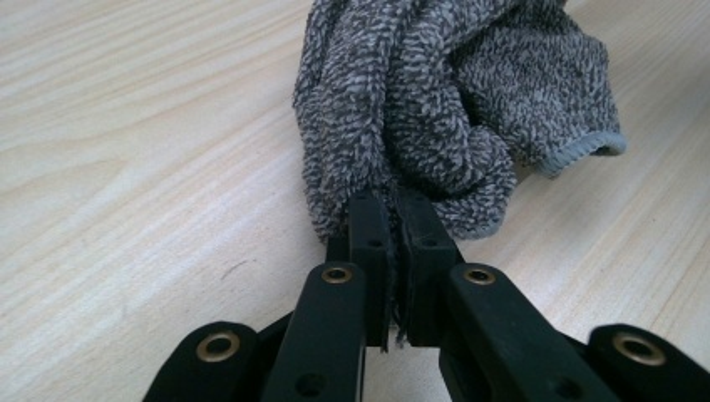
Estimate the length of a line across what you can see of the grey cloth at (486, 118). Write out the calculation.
Actual size ≈ 9.7 cm
Endpoints: (297, 118), (617, 118)
Apparent size = 617 - 297 = 320 px
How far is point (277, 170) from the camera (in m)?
0.14
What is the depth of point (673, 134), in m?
0.16
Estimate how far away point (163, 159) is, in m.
0.13
